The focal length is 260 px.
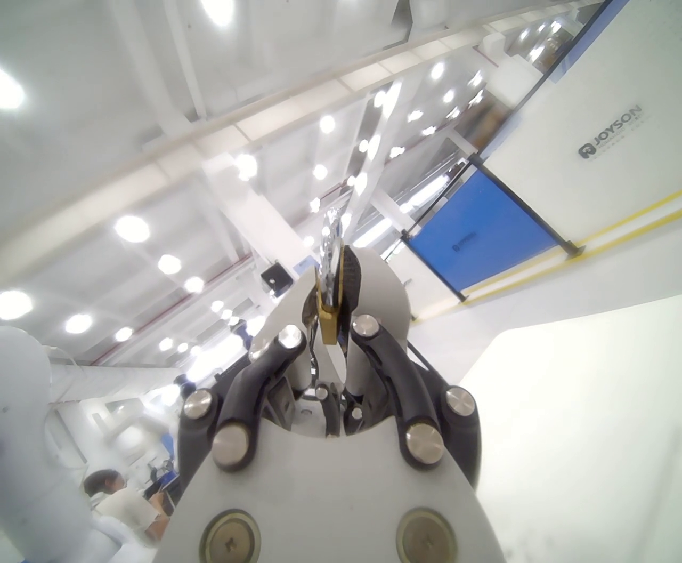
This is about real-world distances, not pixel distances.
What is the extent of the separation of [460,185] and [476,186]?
0.151 metres

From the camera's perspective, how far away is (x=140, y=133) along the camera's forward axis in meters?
3.282

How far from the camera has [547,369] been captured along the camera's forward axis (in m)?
0.423

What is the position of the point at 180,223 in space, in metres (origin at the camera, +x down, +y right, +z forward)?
(-0.833, -2.706, 4.394)

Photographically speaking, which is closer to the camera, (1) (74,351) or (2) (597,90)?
(2) (597,90)

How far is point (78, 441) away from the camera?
4.461 metres

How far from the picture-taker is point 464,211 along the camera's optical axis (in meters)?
2.556

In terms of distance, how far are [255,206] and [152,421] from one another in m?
5.878

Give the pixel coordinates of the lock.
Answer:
(325, 315)

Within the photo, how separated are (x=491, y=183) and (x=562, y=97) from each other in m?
0.789

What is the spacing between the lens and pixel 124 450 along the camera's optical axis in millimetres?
5028

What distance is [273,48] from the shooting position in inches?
140.78

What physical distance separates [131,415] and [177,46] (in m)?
7.271

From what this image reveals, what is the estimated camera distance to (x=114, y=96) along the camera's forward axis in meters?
2.802

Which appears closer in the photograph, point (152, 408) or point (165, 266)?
point (165, 266)

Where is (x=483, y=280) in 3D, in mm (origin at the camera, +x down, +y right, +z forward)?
(105, 1702, 2930)

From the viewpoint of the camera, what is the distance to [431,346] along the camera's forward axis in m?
2.944

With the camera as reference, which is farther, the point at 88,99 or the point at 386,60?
the point at 386,60
